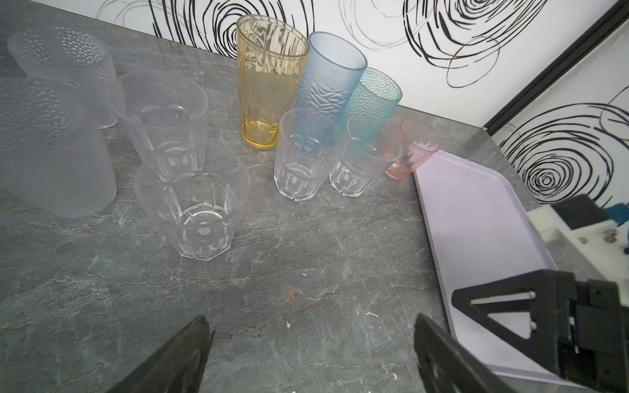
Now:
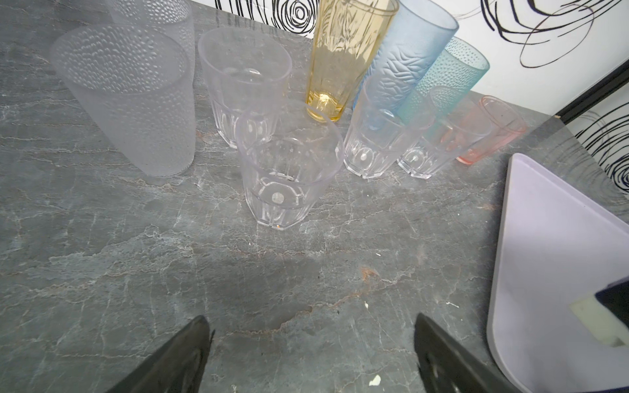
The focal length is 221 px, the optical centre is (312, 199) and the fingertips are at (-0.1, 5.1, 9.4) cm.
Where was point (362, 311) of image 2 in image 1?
[284, 332]
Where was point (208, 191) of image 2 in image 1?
[129, 228]
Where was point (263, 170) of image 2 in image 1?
[185, 203]
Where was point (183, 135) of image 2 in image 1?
[93, 179]
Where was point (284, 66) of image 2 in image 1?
[202, 104]
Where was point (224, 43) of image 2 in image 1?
[141, 84]
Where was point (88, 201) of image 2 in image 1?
out of view
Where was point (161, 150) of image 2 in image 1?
[68, 195]
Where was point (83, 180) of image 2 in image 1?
out of view
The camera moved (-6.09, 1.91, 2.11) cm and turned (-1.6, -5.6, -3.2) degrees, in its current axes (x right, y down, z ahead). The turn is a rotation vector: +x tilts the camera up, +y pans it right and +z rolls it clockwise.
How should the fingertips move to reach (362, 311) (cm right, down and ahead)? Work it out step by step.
Match in image 1: (284, 332)
Lens distortion: small
With the camera's turn undone = (284, 332) rotated by (1.6, 5.6, 3.2) degrees = (299, 321)
Parallax in x = 299 − 362 = -63 px
Pixels from centre = 299 − 312 = -13 px
Depth = (focal length × move right − pixels from centre × move ahead) ÷ parallax = (221 × (-6.09) − (-13) × 2.11) ÷ (-63) = (-1345.89 − (-27.43)) ÷ (-63) = -1318.46 ÷ (-63) = 20.9 cm
Right of the camera ≈ 4.8 cm
Down from the camera ≈ 10.0 cm
Offset = (right, down, depth) − fingertips = (4.8, 10.0, 20.9) − (-0.1, 5.1, 9.4) = (4.9, 4.9, 11.5) cm
If I closed now, would that point be between the fingertips? no
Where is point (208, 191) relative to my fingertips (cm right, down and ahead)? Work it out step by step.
Match in image 1: (129, 228)
Lens distortion: small
With the camera's turn undone = (129, 228) rotated by (1.6, 5.6, 3.2) degrees = (162, 211)
Parallax in x = 162 − 208 = -46 px
Pixels from centre = 162 − 312 = -150 px
Depth = (focal length × move right − pixels from centre × move ahead) ÷ parallax = (221 × (-6.09) − (-150) × 2.11) ÷ (-46) = (-1345.89 − (-316.5)) ÷ (-46) = -1029.39 ÷ (-46) = 22.4 cm
Right of the camera = (x − centre x) × depth ÷ focal length = (208 − 312) × 22.4 ÷ 221 = -10.5 cm
Down from the camera = (y − centre y) × depth ÷ focal length = (191 − 199) × 22.4 ÷ 221 = -0.8 cm
Offset = (right, down, depth) − fingertips = (-10.5, -0.8, 22.4) − (-0.1, 5.1, 9.4) = (-10.4, -5.9, 13.0) cm
If I closed now, would that point be between the fingertips? no
